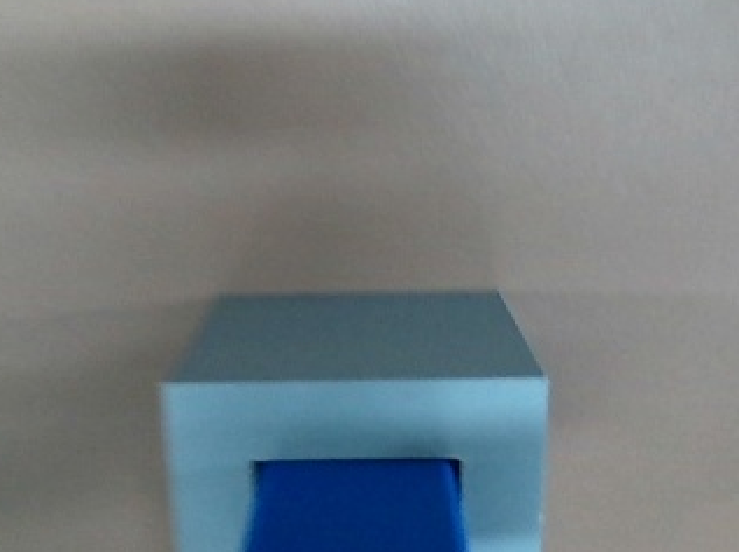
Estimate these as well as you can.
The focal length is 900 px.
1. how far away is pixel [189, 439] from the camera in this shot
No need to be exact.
About 22 cm
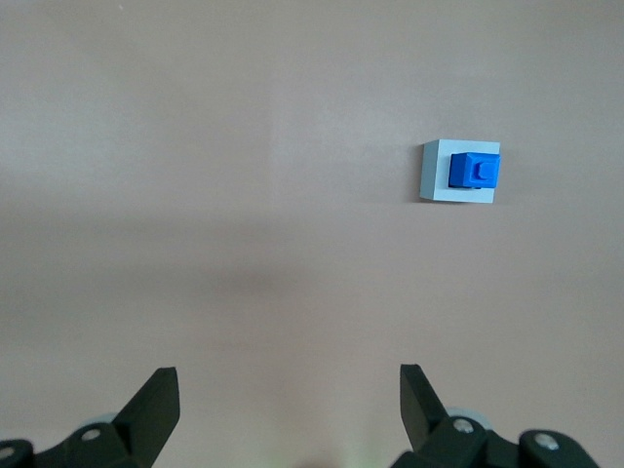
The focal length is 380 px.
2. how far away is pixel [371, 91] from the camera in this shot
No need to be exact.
About 62 cm
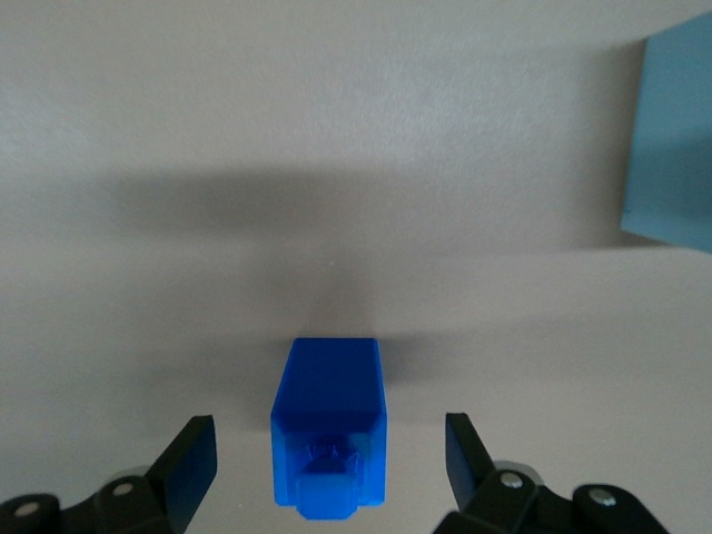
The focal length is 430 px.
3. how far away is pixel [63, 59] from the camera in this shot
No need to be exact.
About 19 cm
